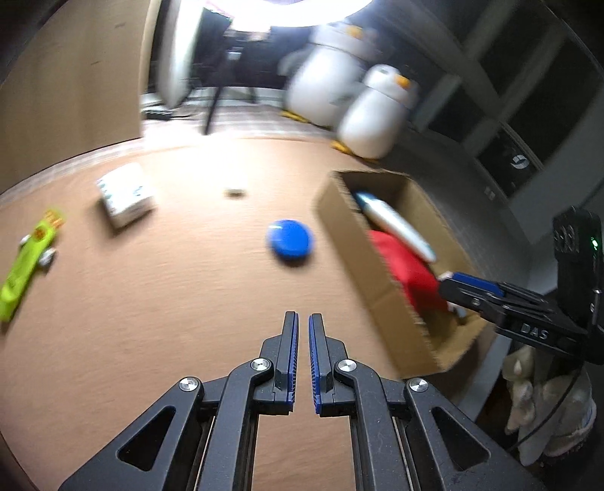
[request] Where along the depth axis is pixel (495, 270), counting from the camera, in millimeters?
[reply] 470 mm, roughly.
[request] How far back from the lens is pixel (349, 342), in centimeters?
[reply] Approximately 23.5 cm.
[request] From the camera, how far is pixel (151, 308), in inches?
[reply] It's roughly 7.2 in from the lens.
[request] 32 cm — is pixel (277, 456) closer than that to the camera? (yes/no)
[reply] Yes.
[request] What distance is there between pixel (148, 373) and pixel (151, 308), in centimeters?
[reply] Best guess: 6.2 cm.
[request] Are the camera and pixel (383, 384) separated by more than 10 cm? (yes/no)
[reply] No.
